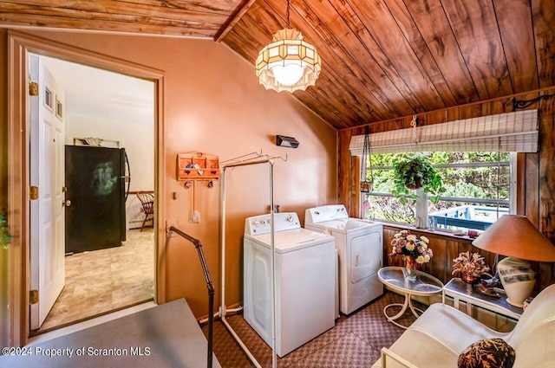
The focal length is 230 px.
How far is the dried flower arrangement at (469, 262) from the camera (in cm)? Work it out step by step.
Endpoints: (452, 265), (490, 268)
Actual size ≈ 32.2 cm
Apparent size = √((490 − 452)² + (268 − 265)²) = 38 px
Distance from the camera = focal length × actual size / apparent size = 230 × 32.2 / 38 = 194.9 cm
